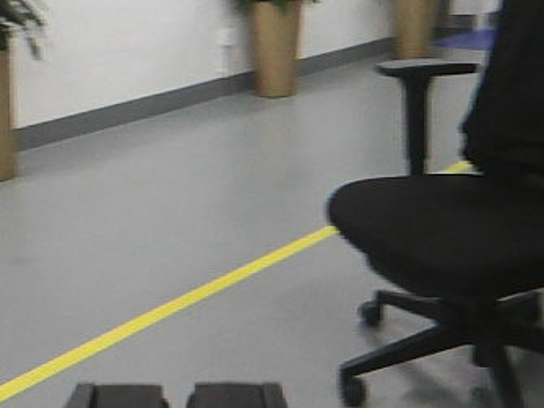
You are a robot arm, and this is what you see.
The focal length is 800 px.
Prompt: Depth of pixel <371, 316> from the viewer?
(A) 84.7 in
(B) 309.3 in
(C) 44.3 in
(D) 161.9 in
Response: (A)

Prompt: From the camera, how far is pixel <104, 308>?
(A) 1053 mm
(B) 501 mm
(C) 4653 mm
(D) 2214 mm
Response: (D)

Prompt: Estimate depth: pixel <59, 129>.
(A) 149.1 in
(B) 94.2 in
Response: (A)

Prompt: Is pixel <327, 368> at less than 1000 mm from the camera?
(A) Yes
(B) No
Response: (B)

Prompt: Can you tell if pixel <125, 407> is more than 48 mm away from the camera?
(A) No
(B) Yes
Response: (B)

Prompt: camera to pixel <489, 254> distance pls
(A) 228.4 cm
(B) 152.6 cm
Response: (B)

